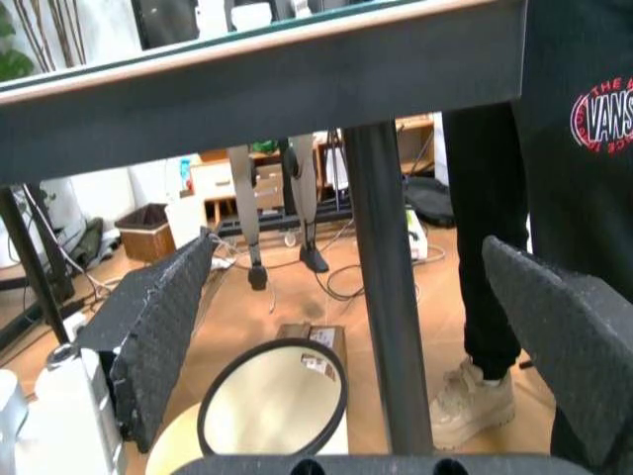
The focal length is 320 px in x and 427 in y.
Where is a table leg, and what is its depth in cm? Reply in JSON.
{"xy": [370, 143], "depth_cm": 22.7}
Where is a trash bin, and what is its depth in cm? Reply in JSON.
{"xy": [145, 233], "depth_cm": 206.4}
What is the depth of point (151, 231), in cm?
204.7
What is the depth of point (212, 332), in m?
1.424
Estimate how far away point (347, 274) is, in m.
1.625
